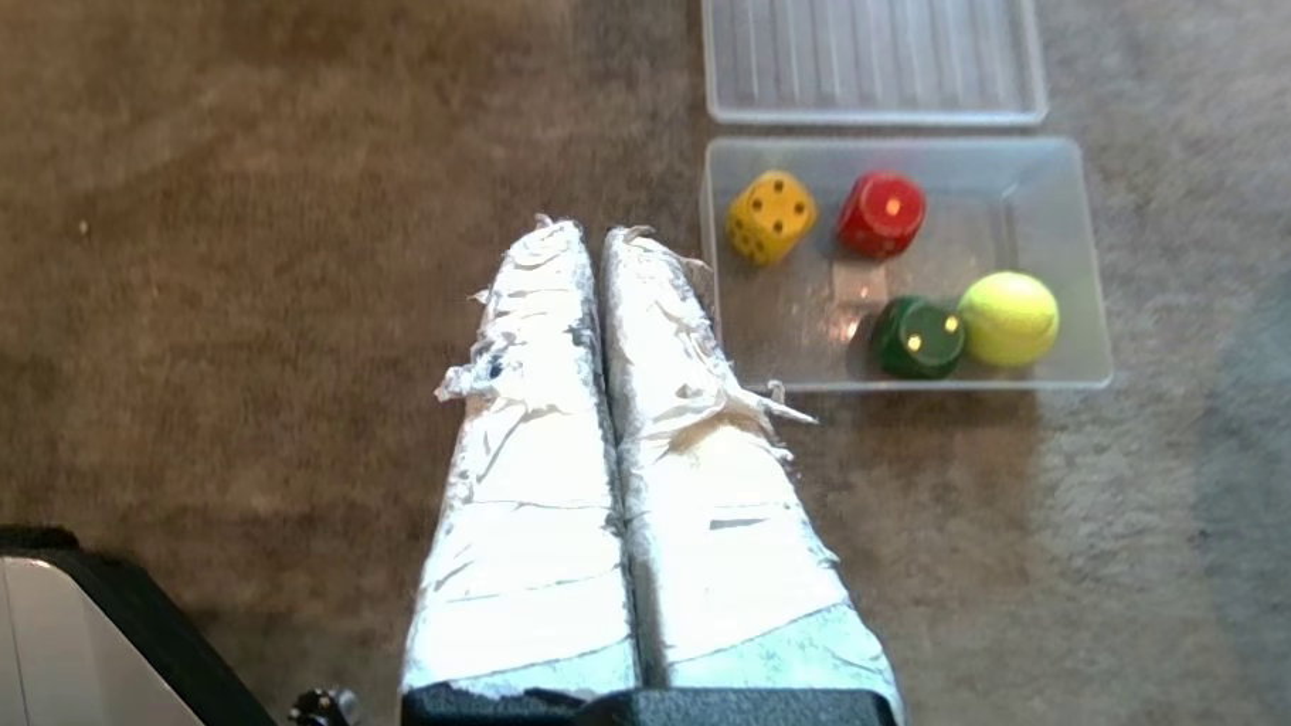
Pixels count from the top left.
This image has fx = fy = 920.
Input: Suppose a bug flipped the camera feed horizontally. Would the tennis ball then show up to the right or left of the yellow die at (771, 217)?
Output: Left
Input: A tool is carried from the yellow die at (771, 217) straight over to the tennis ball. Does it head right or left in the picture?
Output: Right
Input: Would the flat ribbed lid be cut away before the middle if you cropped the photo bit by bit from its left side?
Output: No
